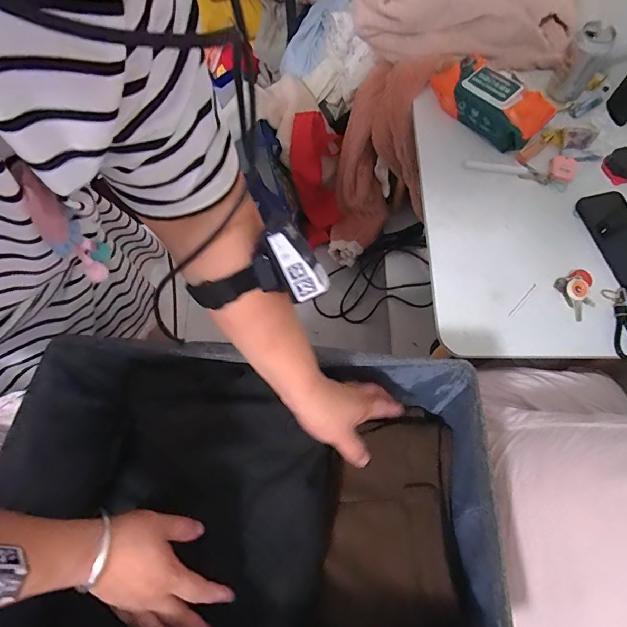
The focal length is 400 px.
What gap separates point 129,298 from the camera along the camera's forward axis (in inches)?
23.12

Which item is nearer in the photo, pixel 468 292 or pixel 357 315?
pixel 468 292

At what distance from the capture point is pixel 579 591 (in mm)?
359

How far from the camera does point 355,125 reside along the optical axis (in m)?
0.988

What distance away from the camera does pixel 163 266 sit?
0.688m

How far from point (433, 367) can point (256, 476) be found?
24.4 cm

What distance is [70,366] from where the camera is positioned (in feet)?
1.489

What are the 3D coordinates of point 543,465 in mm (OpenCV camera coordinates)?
(240, 159, 408)

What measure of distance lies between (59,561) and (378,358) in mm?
339

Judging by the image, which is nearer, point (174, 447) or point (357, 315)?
point (174, 447)

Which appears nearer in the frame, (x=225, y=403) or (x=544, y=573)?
(x=544, y=573)

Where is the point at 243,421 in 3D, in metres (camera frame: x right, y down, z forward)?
(-0.087, 0.135, 0.494)

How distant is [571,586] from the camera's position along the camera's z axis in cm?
36.3

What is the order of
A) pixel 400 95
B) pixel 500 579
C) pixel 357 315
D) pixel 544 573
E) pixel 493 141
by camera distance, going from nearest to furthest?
pixel 500 579 < pixel 544 573 < pixel 493 141 < pixel 400 95 < pixel 357 315

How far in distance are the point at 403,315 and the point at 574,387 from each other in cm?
51.8

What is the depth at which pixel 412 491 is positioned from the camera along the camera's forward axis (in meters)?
0.463

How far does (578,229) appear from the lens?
644 mm

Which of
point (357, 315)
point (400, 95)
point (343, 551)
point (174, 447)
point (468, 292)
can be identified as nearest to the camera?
point (343, 551)

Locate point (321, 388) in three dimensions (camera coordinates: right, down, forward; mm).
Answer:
(8, 73, 385)

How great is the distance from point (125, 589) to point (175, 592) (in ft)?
0.141

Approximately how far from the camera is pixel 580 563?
1.192 feet

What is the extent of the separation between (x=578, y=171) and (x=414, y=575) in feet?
2.209

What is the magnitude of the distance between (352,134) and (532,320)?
665mm
